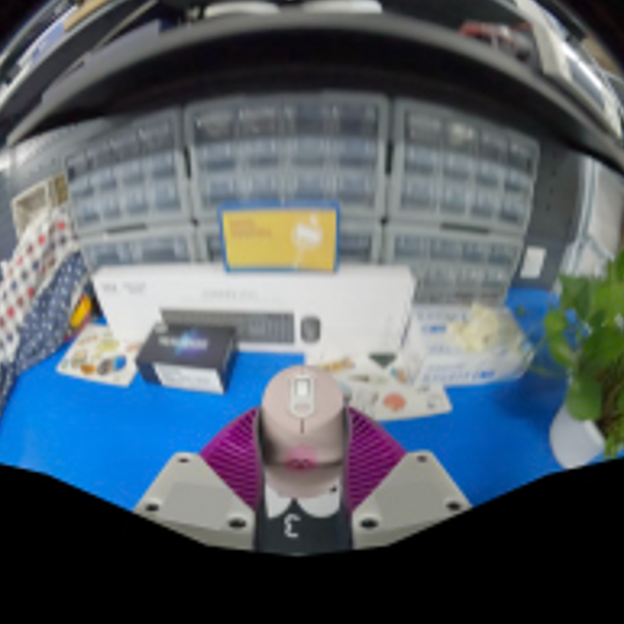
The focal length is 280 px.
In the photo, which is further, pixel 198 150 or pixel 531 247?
pixel 531 247

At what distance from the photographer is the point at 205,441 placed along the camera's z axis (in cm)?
32.1

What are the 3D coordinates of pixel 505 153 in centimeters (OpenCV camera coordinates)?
(31.5, -24.6, 31.2)

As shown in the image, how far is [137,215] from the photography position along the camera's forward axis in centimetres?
39.7

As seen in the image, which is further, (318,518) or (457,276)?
(457,276)

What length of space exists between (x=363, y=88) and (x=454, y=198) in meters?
0.27

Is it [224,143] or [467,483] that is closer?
[467,483]

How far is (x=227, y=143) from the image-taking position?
0.33m

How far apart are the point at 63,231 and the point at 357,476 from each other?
2.294 ft

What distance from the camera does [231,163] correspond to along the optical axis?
35.3cm

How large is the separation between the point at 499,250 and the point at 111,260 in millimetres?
724

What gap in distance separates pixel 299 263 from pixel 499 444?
38.7cm

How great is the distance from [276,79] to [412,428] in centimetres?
61.8

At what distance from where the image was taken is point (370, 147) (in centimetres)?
33.5

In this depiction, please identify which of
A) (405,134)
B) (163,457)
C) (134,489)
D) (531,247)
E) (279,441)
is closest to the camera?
(279,441)

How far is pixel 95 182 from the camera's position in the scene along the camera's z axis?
13.88 inches

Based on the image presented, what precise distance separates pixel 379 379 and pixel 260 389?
0.586ft

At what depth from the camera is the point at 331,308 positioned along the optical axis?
41.2cm

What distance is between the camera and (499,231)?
39.5 centimetres

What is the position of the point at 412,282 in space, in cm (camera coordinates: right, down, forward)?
(14.4, -4.1, 38.8)

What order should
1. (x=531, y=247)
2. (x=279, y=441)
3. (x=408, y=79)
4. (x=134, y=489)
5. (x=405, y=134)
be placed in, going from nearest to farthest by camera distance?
1. (x=279, y=441)
2. (x=134, y=489)
3. (x=405, y=134)
4. (x=408, y=79)
5. (x=531, y=247)

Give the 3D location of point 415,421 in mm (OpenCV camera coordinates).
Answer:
(142, 151, 349)

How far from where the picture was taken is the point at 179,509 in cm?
6.3
